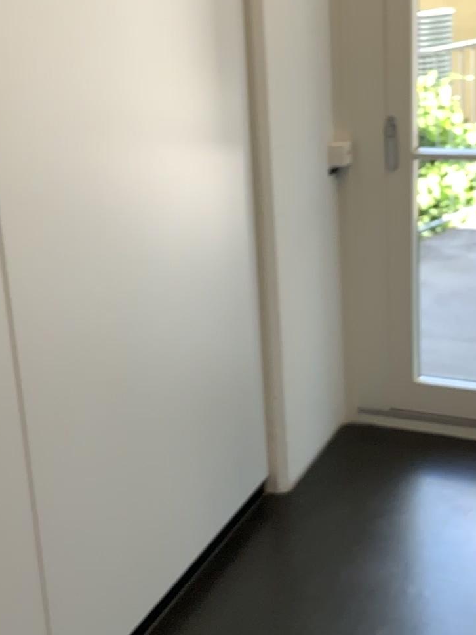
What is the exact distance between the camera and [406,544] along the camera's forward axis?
291 centimetres

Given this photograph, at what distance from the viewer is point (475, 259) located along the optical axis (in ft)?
11.1

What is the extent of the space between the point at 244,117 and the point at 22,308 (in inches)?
42.3

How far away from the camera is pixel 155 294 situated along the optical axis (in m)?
2.52

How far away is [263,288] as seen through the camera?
3055 millimetres

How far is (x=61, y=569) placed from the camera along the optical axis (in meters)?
2.25

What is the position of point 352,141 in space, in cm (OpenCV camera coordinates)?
(36, -56, 333)

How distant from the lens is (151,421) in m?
2.55

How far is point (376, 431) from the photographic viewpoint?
3599 millimetres

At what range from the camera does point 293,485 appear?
10.8 feet

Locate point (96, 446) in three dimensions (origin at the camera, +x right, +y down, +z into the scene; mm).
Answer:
(-309, 281, 2333)

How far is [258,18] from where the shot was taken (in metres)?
2.81

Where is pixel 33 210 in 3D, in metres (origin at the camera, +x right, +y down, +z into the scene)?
(-0.39, -0.21, 2.03)
